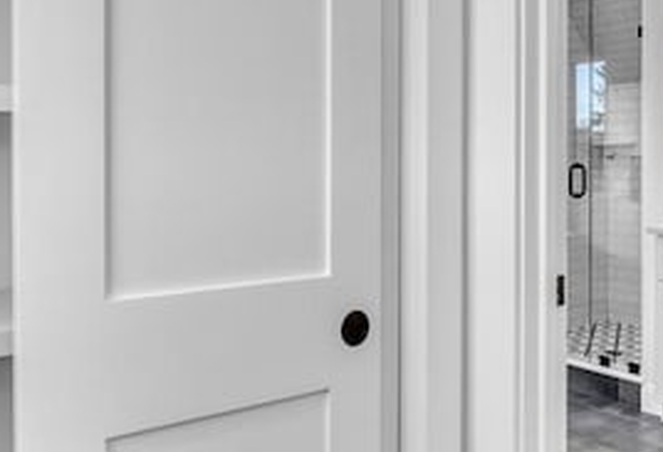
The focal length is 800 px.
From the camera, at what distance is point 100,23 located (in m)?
1.11

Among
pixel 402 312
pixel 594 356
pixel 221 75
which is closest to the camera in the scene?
pixel 221 75

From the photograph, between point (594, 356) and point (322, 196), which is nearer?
point (322, 196)

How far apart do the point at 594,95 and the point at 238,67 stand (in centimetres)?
338

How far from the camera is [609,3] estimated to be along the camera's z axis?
414 cm

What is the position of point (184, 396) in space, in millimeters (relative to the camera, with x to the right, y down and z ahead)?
(-224, 258, 1228)

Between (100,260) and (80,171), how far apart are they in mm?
128

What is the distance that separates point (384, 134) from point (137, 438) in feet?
2.21

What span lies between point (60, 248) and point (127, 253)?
10 cm

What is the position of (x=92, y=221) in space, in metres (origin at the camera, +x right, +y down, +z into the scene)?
(-0.33, -0.01, 1.12)

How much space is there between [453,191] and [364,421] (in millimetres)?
451

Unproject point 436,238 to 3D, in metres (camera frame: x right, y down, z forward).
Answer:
(0.19, 0.02, 1.48)

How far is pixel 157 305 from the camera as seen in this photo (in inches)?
46.9

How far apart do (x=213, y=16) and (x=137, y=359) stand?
53 cm

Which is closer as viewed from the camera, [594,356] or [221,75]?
[221,75]

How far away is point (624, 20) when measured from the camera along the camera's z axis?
4.05 metres

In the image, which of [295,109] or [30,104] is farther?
[295,109]

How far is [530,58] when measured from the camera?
4.65ft

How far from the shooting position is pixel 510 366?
1452 millimetres

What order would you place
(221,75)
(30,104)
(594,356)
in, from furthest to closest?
(594,356)
(221,75)
(30,104)

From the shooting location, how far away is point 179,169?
121cm

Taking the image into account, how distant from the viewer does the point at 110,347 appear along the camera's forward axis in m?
1.15

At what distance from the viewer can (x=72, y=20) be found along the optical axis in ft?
3.56
